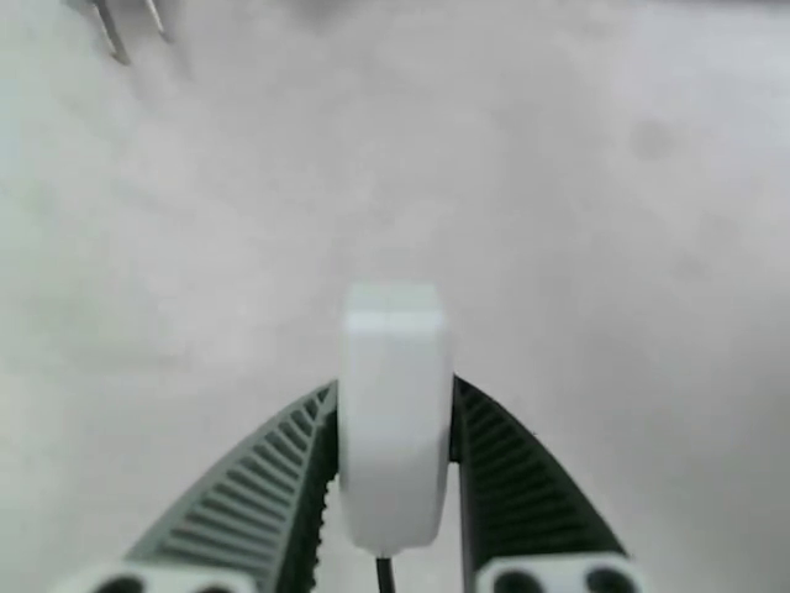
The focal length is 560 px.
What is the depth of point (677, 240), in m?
0.141
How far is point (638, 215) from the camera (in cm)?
14.0
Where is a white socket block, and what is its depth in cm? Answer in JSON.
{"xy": [396, 373], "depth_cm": 10.2}
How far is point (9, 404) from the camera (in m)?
0.169
